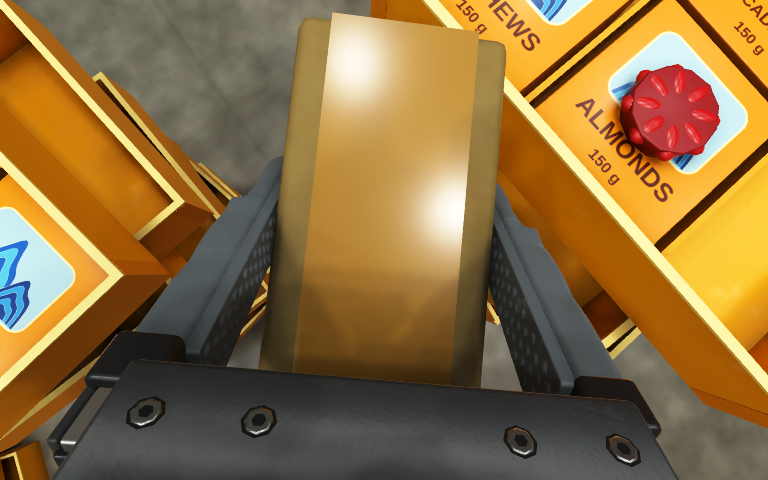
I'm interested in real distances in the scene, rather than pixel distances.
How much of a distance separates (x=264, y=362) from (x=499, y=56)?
123 millimetres

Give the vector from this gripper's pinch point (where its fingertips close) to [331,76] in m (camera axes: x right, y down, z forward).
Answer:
(-0.017, -0.030, -0.040)

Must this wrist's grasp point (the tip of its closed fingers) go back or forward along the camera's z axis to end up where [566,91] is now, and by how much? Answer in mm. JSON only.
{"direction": "forward", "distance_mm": 85}

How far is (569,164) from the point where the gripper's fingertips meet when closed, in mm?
127

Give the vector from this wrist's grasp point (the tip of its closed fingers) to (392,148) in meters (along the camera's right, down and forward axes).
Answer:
(0.002, -0.007, -0.040)

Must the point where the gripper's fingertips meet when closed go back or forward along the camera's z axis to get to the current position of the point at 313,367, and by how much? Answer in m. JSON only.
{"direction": "back", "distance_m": 0.046}

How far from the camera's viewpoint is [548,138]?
232 mm

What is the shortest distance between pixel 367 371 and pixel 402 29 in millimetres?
109

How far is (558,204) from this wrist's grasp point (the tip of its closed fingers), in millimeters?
158

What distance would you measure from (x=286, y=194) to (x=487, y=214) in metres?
0.064

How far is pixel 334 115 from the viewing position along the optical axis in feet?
0.414

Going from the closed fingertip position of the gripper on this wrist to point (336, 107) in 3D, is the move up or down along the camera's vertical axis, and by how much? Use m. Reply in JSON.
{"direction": "up", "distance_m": 0.020}

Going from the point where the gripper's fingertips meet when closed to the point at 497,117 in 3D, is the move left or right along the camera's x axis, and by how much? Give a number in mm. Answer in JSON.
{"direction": "right", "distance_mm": 36}

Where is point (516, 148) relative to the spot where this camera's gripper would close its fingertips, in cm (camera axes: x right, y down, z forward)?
(8.8, -3.9, 9.9)

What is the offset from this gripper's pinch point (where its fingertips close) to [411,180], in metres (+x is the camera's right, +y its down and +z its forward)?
(0.008, 0.003, -0.041)

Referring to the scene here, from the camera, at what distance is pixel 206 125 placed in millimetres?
1202

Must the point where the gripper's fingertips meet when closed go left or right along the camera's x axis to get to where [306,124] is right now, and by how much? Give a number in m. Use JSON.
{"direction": "left", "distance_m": 0.025}

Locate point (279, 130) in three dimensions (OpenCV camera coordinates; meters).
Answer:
(-0.317, -0.332, 1.213)

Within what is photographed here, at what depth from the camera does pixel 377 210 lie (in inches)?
4.92

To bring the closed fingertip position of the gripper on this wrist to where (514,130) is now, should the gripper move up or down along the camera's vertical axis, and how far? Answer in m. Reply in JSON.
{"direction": "up", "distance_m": 0.047}
